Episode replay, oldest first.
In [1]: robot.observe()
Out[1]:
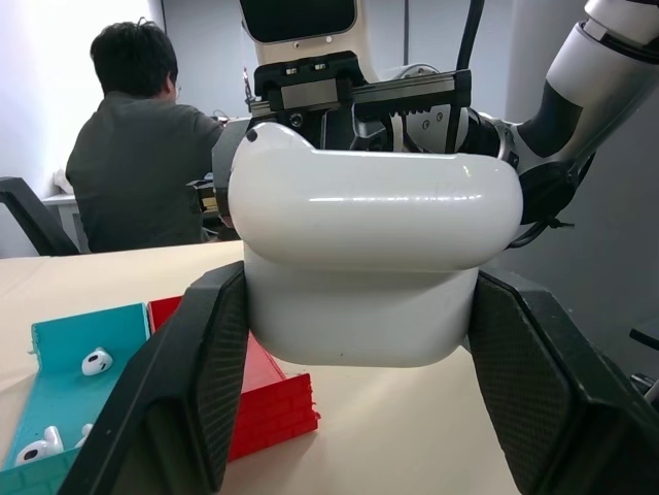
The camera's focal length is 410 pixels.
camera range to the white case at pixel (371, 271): 77 mm.
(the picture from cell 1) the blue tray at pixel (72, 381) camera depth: 300 mm.
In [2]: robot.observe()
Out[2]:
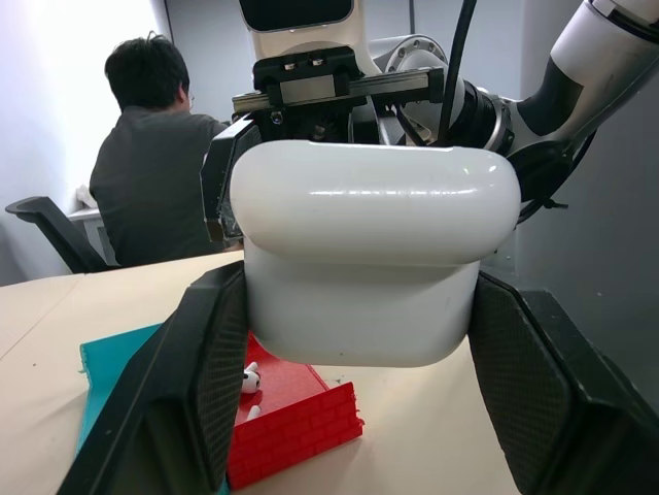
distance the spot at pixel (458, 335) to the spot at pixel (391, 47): 220 mm.
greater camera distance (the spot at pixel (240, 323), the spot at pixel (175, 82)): The spot at pixel (175, 82).
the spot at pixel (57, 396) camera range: 326 mm.
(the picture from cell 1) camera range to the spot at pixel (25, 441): 238 mm.
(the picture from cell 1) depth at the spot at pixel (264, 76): 153 mm.
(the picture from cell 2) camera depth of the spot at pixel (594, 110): 276 mm.
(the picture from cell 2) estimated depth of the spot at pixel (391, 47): 252 mm.
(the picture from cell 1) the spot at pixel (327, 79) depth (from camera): 152 mm.
